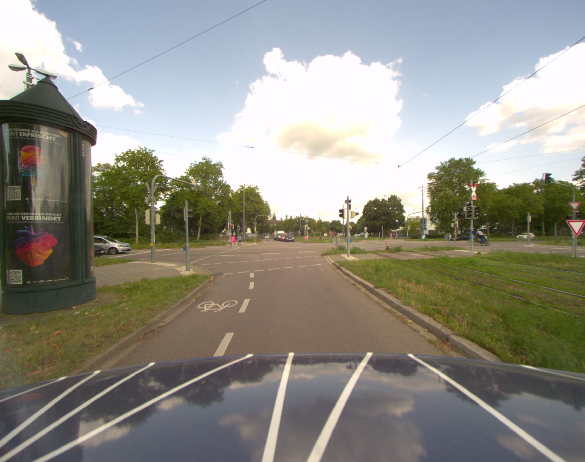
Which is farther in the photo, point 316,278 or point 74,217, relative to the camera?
point 316,278

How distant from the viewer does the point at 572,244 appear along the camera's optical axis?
23.1 meters

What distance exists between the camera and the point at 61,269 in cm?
507

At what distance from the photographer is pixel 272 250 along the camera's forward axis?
853 inches

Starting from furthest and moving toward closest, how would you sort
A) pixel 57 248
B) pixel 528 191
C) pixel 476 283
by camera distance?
1. pixel 528 191
2. pixel 476 283
3. pixel 57 248

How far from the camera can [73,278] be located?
5.27m

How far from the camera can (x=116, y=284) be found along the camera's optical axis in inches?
341

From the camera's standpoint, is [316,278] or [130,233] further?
[130,233]

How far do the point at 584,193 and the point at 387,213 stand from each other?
36420mm

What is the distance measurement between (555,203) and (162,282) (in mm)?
98003

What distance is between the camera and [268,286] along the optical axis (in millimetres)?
7518

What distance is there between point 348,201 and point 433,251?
9.84 m

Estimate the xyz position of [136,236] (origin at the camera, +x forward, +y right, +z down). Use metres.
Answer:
(40.48, -27.28, 1.09)

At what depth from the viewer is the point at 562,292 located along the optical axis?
20.0 ft

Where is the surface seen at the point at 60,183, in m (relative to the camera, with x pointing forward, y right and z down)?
(5.14, -5.13, -1.04)

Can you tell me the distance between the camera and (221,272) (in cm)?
1096

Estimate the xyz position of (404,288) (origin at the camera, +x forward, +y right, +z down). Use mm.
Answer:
(6432, 3117, 1605)

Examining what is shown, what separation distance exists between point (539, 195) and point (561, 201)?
530 cm

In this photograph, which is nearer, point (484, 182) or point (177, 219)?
point (177, 219)

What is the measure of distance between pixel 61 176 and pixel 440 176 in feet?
200

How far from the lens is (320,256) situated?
15862 millimetres

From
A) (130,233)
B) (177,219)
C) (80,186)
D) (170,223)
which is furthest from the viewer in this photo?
(170,223)

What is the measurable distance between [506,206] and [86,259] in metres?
73.5
